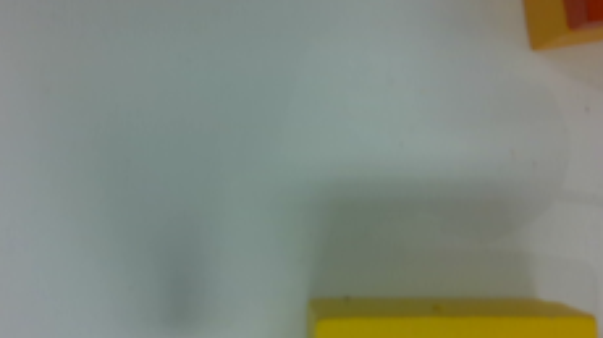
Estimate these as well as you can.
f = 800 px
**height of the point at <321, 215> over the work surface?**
about 0 millimeters

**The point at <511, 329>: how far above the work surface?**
about 29 millimeters

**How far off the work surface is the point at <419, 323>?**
about 28 millimeters

